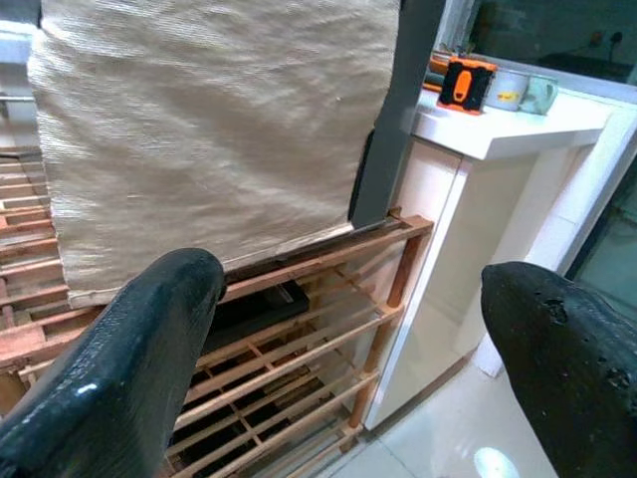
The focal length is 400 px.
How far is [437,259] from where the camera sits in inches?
27.05

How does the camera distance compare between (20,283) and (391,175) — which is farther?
(391,175)

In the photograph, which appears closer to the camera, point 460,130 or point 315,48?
point 315,48

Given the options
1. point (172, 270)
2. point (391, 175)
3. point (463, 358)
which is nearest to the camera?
point (172, 270)

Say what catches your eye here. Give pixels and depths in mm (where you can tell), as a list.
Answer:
- pale mug (538, 96): 878 mm
- white counter (518, 134)

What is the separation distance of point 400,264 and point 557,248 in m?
0.55

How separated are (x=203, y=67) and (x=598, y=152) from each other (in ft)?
3.14

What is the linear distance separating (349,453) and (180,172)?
2.794ft

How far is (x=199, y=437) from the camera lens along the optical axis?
0.63 meters

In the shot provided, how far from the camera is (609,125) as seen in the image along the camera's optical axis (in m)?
0.89

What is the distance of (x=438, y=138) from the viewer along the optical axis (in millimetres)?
616

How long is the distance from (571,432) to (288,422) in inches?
29.89

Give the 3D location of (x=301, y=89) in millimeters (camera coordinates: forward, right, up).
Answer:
(351, -13, 127)

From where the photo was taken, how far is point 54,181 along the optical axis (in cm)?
27.8

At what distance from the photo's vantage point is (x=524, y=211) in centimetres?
86.2

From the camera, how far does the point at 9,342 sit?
308 mm

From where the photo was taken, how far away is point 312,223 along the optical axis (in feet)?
1.51

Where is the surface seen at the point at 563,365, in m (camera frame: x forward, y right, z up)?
(0.070, 0.044, -0.024)
